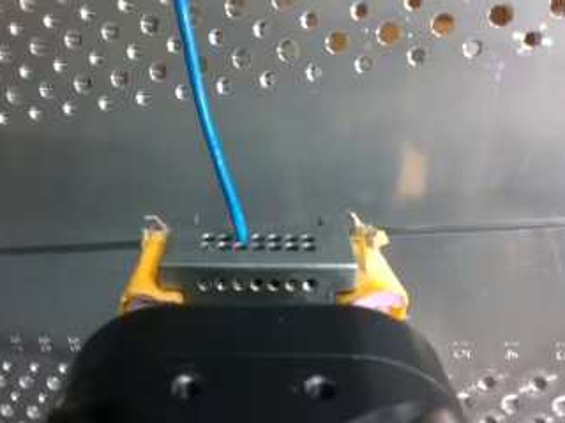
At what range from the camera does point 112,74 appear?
26.7 centimetres

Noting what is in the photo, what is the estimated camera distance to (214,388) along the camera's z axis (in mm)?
72

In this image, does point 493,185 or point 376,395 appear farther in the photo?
point 493,185

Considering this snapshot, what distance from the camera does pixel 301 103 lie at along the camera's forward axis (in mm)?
247

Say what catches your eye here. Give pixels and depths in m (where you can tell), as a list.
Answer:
- grey connector (255, 256): 0.114 m
- blue cable (210, 133)

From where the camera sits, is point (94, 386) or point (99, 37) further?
point (99, 37)

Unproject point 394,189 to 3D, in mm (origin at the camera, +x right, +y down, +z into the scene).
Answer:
(51, -10, 244)

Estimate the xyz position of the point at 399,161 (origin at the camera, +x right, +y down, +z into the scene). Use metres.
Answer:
(0.052, -0.022, 0.241)

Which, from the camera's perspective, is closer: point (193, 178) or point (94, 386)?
point (94, 386)

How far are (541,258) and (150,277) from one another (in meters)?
0.185

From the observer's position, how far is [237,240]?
12.0 centimetres

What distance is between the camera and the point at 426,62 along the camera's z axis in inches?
9.01

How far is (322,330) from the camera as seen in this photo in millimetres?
83

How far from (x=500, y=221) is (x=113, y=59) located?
0.197 meters

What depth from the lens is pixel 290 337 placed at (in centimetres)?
8.1

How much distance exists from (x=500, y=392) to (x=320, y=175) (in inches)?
5.20

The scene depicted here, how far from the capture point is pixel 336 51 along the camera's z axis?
9.37 inches

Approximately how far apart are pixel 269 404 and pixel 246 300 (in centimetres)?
4.5
